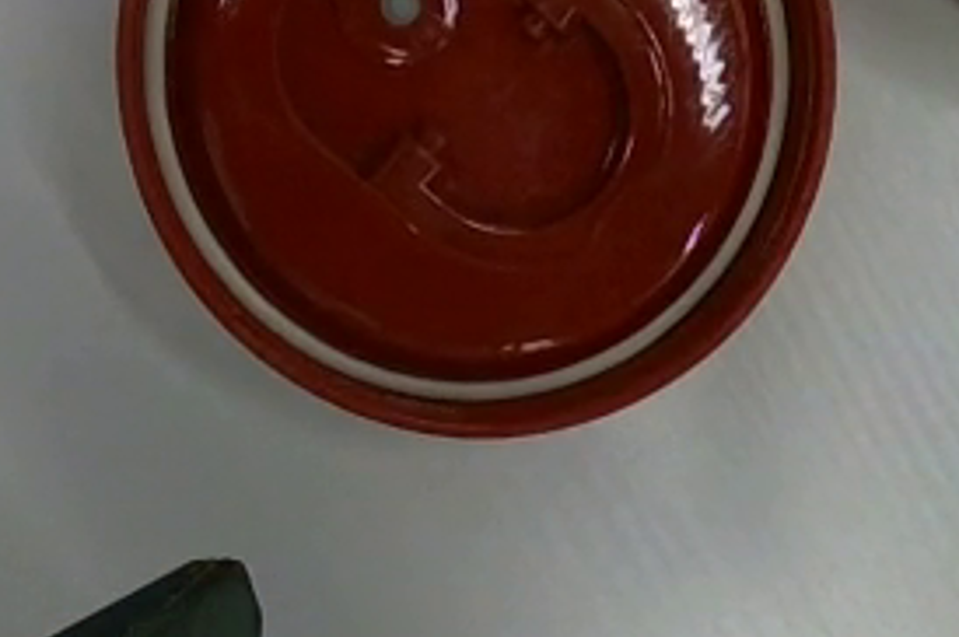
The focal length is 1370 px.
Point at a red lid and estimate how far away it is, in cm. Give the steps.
Position in the image: (481, 29)
Opposite edges: (120, 64), (831, 64)
Apparent size = 831 - 120 = 711 px
Real size ≈ 11.5 cm
Depth = focal length × real size / apparent size = 1370 × 11.5 / 711 = 22.2 cm
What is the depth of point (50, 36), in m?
0.24
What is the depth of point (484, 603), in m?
0.26
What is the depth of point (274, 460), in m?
0.25
